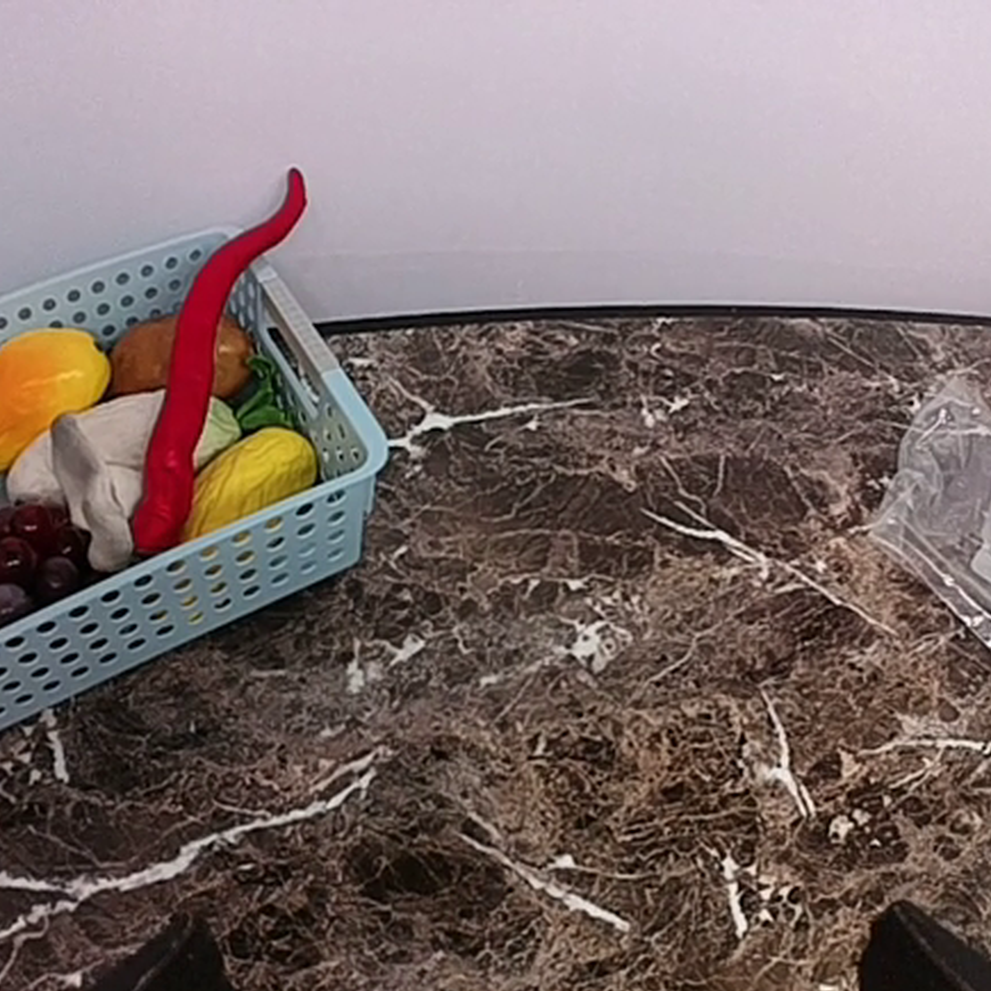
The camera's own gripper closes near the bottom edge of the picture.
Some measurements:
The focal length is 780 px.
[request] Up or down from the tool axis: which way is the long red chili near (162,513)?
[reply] down
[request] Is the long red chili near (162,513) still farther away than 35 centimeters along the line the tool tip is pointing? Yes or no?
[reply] no
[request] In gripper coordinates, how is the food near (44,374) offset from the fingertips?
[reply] left: 25.2 centimeters, up: 3.1 centimeters, forward: 28.3 centimeters
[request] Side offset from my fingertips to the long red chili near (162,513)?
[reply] left: 16.0 centimeters
